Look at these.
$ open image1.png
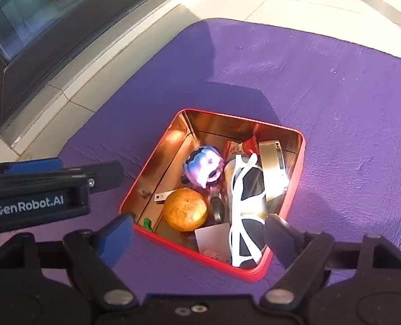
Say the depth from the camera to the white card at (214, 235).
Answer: Estimated at 30.5 centimeters.
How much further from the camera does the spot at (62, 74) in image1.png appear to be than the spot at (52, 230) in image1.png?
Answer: It's 25.3 centimeters deeper.
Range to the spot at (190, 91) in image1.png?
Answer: Estimated at 50.6 centimeters.
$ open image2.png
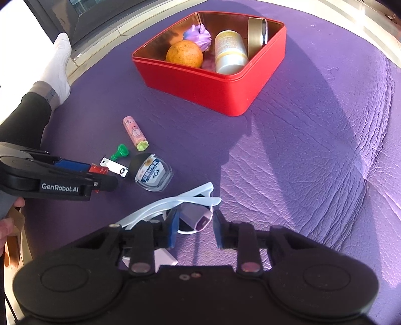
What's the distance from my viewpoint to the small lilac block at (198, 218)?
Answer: Around 13.4 centimeters.
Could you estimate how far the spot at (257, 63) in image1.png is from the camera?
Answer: 50.6 centimeters, roughly.
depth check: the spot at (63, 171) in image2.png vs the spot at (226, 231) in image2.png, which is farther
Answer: I think the spot at (63, 171) in image2.png.
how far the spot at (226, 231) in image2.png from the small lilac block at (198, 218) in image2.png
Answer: roughly 4.0 centimeters
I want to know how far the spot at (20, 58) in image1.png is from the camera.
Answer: Around 56.1 centimeters.
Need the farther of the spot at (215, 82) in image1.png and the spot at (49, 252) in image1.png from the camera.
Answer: The spot at (215, 82) in image1.png lies farther out.
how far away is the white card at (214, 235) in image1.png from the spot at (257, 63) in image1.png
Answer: 35.6 centimeters or so.
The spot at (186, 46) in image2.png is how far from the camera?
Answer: Somewhere near 21.5 centimeters.
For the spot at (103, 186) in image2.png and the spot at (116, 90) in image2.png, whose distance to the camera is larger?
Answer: That would be the spot at (116, 90) in image2.png.
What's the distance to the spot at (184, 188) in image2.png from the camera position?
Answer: 19.8 centimeters or so.
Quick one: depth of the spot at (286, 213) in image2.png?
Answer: About 16.4 centimeters from the camera.
